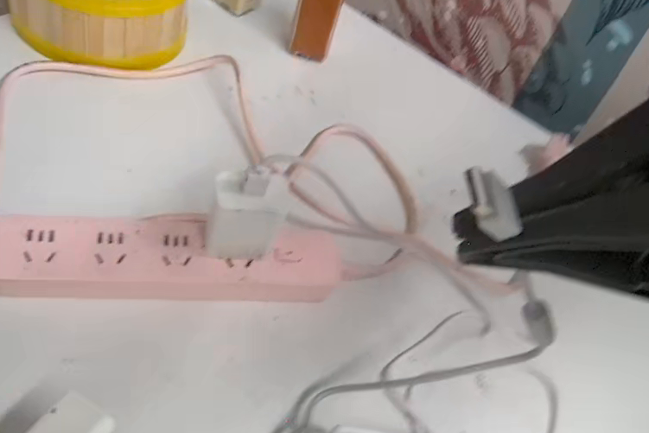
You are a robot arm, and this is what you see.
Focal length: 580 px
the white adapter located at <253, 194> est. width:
1.8 inches.
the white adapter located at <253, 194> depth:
13.7 inches.
